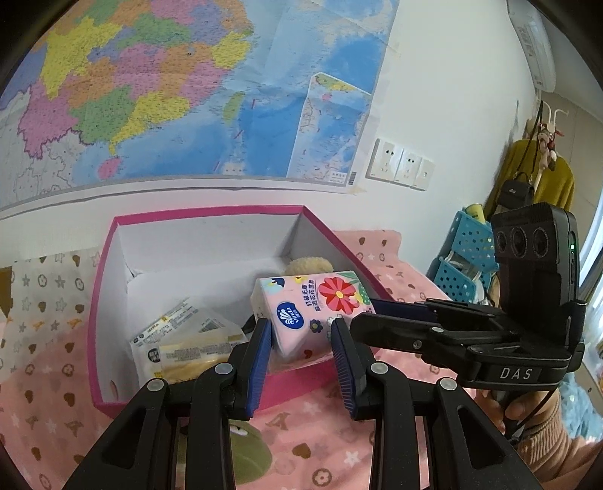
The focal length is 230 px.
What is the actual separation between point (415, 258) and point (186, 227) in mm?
743

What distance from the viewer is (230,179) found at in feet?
1.03

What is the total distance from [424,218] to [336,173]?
404 millimetres

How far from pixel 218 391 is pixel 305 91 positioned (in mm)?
370

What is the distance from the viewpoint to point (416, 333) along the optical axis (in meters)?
0.11

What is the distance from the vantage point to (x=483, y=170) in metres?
0.69

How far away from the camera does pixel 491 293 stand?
0.87 m

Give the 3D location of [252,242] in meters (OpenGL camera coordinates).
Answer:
(-0.081, 0.036, -0.369)

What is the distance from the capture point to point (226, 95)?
0.23 m

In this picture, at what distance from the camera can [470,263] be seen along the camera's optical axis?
0.76 meters

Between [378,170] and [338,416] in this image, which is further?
[378,170]

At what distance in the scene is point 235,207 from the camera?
312 millimetres

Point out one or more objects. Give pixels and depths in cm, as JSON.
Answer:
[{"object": "green plush", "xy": [244, 449], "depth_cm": 13.4}, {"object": "large map", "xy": [150, 94], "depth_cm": 18.2}, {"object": "pink flowered tissue pack", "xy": [309, 309], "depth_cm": 13.1}, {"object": "pink box", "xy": [109, 302], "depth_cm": 17.3}]

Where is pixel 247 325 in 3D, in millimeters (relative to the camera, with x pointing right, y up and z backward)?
(-66, -73, -265)

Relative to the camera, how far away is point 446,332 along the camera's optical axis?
100mm

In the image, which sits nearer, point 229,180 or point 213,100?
point 213,100

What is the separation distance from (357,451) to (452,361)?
18.1 cm

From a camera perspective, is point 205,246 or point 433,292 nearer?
point 205,246
